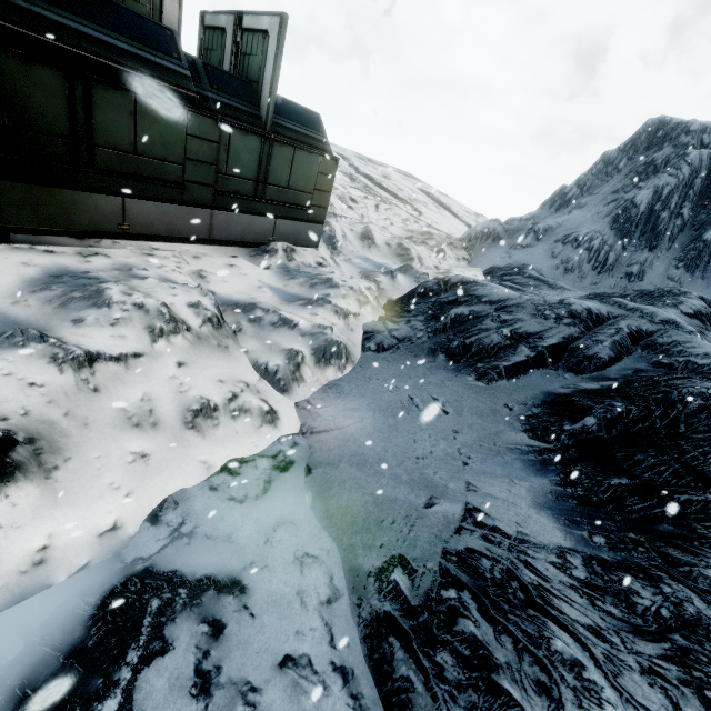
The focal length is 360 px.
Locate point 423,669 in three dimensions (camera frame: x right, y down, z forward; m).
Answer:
(0.56, 2.57, 2.91)

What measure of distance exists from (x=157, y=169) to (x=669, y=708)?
9718mm

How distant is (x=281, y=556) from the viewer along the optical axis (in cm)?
372

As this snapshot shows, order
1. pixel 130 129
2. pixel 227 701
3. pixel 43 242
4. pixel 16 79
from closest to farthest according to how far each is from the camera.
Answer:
pixel 227 701
pixel 16 79
pixel 130 129
pixel 43 242

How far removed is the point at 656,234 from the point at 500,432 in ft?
60.9

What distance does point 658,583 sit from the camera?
10.4 feet

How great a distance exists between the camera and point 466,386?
6754mm

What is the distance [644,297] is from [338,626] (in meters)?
13.8

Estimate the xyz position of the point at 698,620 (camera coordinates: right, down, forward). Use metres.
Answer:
(2.74, 2.12, 2.84)

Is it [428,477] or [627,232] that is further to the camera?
[627,232]

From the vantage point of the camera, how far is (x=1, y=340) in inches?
151

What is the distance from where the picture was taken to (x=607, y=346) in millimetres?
7617

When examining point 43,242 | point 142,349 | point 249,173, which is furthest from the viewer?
point 249,173

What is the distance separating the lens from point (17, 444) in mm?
3299

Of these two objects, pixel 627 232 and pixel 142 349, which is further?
pixel 627 232

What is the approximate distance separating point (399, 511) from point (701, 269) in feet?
69.1

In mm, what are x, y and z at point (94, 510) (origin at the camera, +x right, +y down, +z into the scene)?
(-2561, 1523, 3494)

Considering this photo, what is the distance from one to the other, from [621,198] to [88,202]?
24701 millimetres

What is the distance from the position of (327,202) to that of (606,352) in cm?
815

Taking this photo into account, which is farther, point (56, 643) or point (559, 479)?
point (559, 479)

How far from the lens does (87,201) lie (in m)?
6.48

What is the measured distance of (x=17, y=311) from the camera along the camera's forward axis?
4.70 metres

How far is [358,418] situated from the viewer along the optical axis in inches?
224
